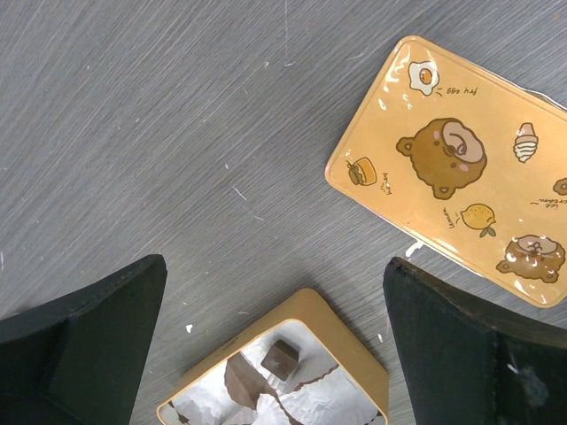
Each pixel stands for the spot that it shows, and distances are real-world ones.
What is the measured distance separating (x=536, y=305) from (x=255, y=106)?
0.253m

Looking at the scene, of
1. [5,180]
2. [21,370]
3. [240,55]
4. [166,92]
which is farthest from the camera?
[5,180]

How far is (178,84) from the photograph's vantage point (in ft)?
1.032

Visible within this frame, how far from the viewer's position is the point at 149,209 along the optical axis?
1.166ft

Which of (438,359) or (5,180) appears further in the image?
(5,180)

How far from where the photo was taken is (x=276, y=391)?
35.6 cm

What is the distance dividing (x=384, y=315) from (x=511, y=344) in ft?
0.858

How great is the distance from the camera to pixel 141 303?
125 mm

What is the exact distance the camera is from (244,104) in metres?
0.303

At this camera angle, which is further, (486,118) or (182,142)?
(182,142)

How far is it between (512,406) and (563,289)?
24.7 cm

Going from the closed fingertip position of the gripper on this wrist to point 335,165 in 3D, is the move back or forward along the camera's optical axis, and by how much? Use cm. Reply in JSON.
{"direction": "forward", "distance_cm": 13.4}

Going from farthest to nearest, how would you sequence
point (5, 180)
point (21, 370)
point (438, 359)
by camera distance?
point (5, 180)
point (438, 359)
point (21, 370)

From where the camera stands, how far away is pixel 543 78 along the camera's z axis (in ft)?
0.801

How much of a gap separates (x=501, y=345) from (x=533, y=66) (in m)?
0.240

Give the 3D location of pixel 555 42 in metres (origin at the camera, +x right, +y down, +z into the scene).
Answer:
(0.168, -0.105, 0.238)

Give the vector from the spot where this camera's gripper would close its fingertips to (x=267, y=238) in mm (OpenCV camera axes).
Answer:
(-9, 3, 180)

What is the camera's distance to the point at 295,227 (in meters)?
0.319

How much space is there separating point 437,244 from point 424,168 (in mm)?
58

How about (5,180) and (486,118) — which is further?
(5,180)

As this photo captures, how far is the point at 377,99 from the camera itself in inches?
10.37

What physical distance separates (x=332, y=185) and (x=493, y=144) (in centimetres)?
10.9

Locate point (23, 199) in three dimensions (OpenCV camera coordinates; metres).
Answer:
(-0.274, -0.014, 0.397)

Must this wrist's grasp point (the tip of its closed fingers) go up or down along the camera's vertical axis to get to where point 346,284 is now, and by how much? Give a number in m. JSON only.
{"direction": "down", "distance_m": 0.040}

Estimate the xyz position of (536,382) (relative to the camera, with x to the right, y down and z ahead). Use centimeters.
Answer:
(4.1, 2.7, 6.1)

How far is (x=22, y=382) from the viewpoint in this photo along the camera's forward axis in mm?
67

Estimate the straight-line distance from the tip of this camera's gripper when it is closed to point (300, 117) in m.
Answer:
0.173
